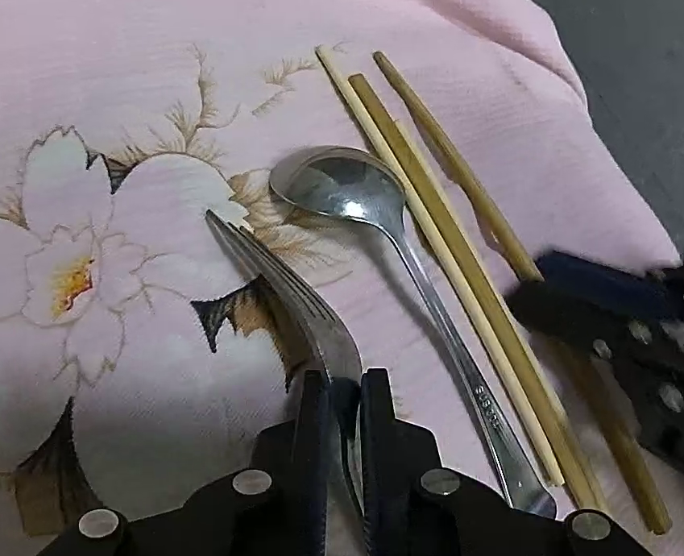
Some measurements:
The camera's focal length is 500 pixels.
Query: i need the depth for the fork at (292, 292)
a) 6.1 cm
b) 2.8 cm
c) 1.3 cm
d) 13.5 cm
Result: d
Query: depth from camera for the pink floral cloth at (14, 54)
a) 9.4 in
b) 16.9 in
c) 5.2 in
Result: c
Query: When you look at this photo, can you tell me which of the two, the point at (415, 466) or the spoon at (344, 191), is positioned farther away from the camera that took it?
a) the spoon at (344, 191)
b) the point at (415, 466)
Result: a
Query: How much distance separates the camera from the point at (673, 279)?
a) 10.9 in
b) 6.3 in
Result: b
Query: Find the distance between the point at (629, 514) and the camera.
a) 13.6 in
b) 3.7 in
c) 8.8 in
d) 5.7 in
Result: d
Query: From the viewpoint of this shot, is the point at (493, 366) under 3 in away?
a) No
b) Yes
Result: a
